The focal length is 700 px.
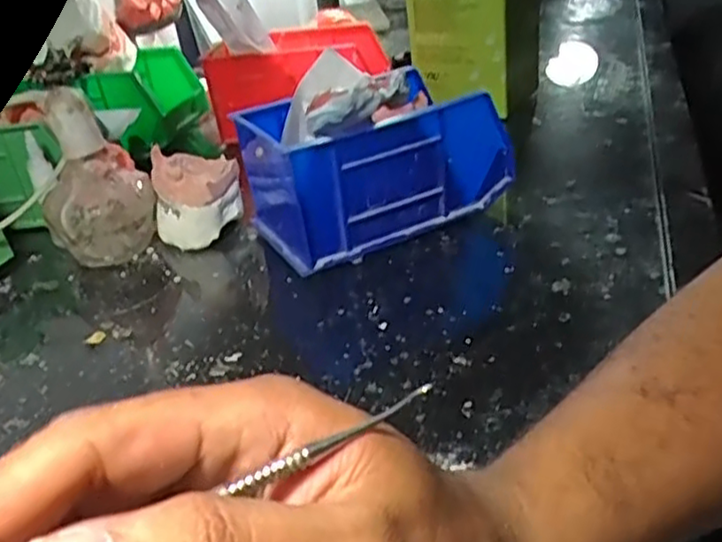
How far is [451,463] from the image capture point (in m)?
0.304

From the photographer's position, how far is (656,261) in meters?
0.422

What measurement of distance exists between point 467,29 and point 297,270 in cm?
35.1

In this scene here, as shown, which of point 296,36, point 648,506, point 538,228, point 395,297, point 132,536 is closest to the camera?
point 132,536

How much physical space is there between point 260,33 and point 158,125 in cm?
15.5

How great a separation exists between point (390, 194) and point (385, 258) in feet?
0.139

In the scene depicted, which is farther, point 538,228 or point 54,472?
point 538,228

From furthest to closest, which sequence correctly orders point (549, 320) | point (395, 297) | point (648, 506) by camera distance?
point (395, 297) → point (549, 320) → point (648, 506)

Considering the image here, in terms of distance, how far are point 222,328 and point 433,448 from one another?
16.2cm

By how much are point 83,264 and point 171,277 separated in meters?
0.080

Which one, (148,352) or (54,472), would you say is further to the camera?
(148,352)

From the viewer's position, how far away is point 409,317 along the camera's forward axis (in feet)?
1.333

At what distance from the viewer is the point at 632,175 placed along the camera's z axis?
538 millimetres

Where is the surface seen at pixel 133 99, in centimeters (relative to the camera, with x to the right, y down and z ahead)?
(-21.5, -16.1, 66.1)

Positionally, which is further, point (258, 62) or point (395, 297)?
point (258, 62)

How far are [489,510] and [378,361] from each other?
0.633 ft

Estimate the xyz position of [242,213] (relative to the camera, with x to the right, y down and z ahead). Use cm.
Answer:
(-8.9, -4.3, 52.6)

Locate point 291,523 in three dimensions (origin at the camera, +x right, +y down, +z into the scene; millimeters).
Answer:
(-14, 49, 137)

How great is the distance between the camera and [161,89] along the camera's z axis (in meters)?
0.747

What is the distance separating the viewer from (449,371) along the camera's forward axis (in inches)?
14.09

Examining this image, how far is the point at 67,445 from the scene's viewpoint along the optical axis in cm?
13.9

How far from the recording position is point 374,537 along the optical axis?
14.3 centimetres

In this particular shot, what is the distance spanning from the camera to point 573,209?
1.612 feet
